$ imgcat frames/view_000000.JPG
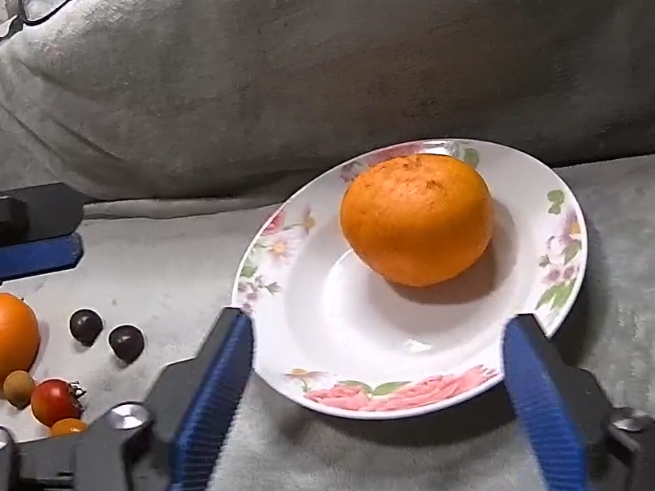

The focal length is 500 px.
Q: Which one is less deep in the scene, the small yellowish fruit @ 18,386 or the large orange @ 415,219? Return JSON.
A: {"value": "large orange"}
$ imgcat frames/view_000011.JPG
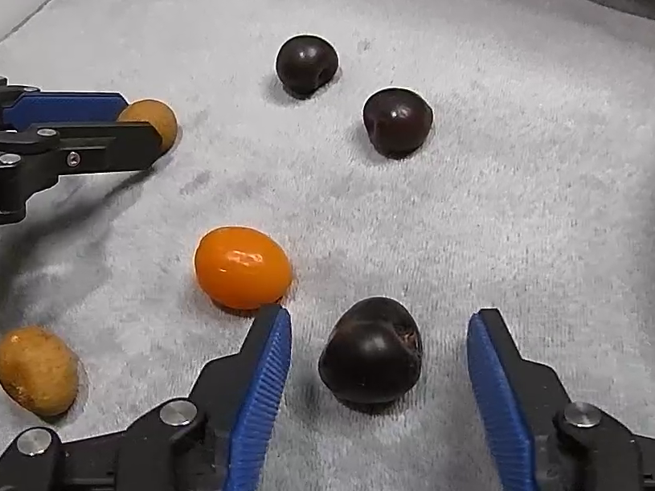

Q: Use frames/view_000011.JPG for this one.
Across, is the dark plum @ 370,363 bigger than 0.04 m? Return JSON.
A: {"value": false}
